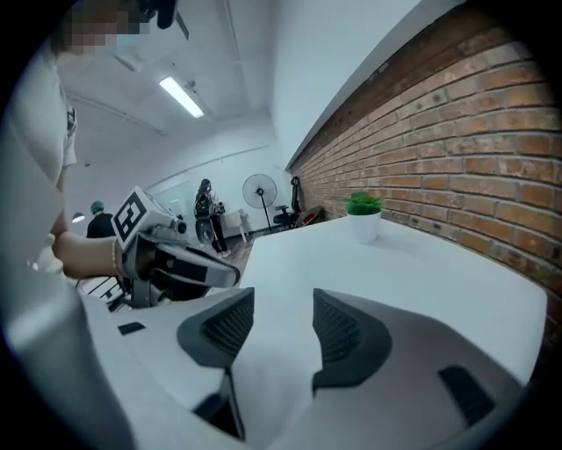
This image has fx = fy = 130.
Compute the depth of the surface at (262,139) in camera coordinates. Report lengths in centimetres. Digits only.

300.0

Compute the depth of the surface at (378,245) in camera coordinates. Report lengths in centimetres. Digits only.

34.8

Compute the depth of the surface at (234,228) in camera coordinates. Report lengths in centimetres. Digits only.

304.7

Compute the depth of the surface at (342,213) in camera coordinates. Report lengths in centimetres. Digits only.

114.8

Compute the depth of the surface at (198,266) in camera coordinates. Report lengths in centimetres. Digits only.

13.1

